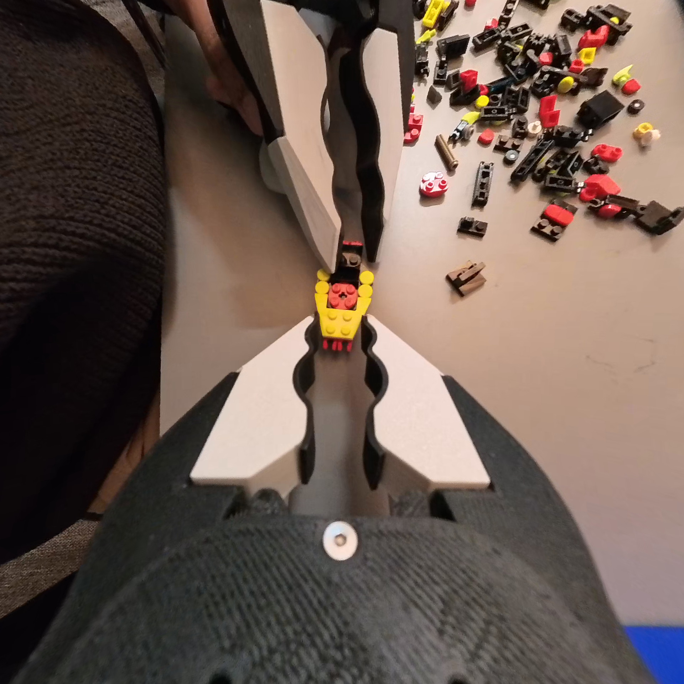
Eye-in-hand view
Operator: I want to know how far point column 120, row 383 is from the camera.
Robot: 7.0 inches
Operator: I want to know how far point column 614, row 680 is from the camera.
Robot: 1.4 inches
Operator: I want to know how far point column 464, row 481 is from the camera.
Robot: 2.5 inches
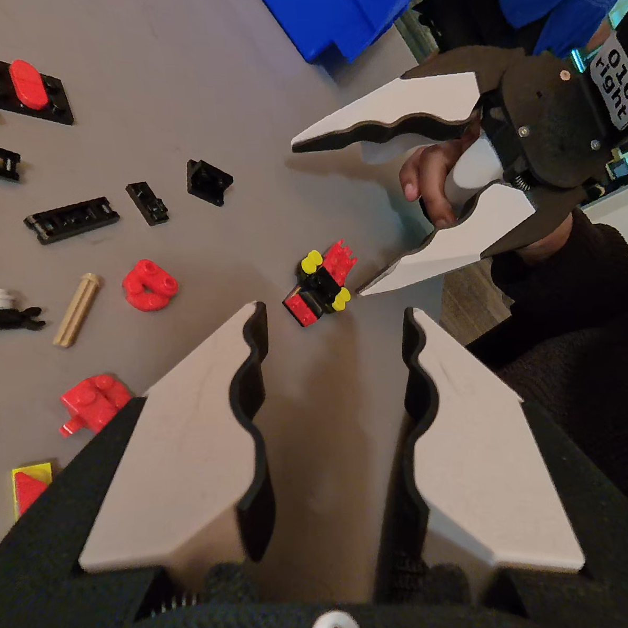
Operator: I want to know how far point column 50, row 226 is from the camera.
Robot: 5.6 inches
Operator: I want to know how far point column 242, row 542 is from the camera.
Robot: 2.7 inches
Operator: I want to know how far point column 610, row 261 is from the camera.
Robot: 12.2 inches
